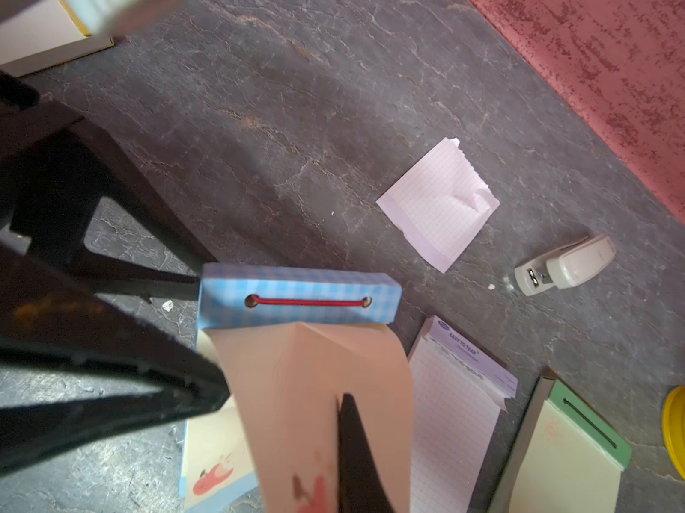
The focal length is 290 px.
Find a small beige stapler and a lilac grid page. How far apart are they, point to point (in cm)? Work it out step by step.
Small beige stapler: pixel (574, 262), depth ≈ 25.7 cm
Lilac grid page: pixel (454, 410), depth ≈ 23.7 cm
Offset in the image plane ≈ 16.1 cm
Depth offset = 25.7 − 23.7 = 2.0 cm
Straight-line distance = √(offset in the image plane² + depth offset²) = √(16.1² + 2.0²) = 16.2 cm
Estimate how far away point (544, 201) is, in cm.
33.0
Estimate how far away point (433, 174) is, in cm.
29.3
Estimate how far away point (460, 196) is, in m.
0.29
